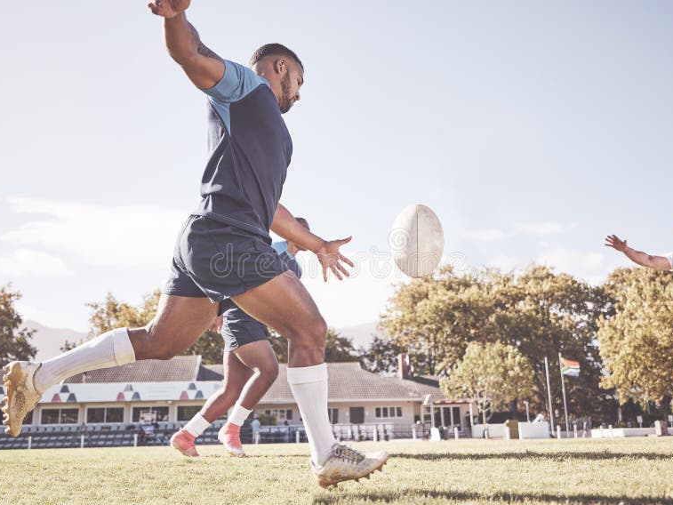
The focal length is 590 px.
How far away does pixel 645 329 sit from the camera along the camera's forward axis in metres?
29.4

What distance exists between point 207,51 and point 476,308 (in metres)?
49.1

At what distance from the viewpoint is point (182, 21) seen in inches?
119

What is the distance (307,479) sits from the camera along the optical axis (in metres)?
4.12

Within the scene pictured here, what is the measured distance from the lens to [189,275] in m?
3.51

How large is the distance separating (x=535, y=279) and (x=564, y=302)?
10.6 feet

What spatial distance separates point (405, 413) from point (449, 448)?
1811 inches

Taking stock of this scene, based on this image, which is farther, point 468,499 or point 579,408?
point 579,408

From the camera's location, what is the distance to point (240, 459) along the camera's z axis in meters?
6.35

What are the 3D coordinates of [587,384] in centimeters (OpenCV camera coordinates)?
(2279, 1200, 5346)

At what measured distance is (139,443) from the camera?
33.5 m

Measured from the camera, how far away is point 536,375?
167 feet

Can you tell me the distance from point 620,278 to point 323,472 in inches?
2184

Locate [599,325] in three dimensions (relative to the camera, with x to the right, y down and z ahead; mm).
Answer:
(15312, 4269, 34213)

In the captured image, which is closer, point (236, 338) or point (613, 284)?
point (236, 338)

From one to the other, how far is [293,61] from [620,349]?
3152 cm

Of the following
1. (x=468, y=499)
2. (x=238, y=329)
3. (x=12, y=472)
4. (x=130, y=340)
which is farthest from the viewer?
(x=238, y=329)

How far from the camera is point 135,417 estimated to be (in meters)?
46.5

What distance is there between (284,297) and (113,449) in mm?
9969

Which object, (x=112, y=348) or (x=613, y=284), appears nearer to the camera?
(x=112, y=348)

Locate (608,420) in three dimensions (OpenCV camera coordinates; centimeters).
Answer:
(2597, 1608, 5611)

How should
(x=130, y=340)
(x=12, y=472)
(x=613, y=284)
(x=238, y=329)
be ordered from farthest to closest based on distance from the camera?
(x=613, y=284) > (x=238, y=329) > (x=12, y=472) > (x=130, y=340)

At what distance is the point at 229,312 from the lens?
6.93 meters
